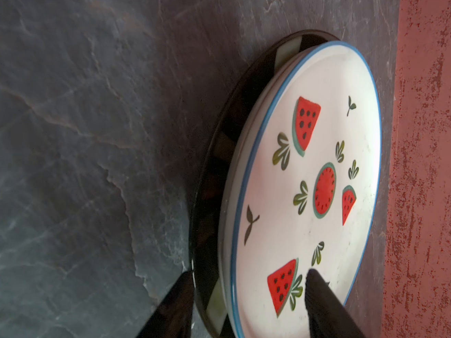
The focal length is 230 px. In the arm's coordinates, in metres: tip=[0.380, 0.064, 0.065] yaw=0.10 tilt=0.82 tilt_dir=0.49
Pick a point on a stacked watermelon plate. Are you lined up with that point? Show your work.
Stacked watermelon plate: at (308, 175)
Going straight down, the gripper lands at: (230, 272)
Gap right in the image ≈ 0.080 m
Gap up in the image ≈ 0.023 m
Image right, in the arm's axes = (cos(yaw), sin(yaw)) = (cos(0.10), sin(0.10)) = (0.995, 0.100)
Image up, in the arm's axes = (-sin(yaw), cos(yaw)) = (-0.100, 0.995)
Move = gap right × image right + gap up × image up = 0.080 × (0.995, 0.100) + 0.023 × (-0.100, 0.995) = (0.077, 0.031) m
Target = tip + move = (0.380, 0.064) + (0.077, 0.031) = (0.457, 0.095) m
Distance to move = √(0.077² + 0.031²) = 0.083 m
Lined up (within 0.02 m)? 0.083 ≥ 0.02, so no
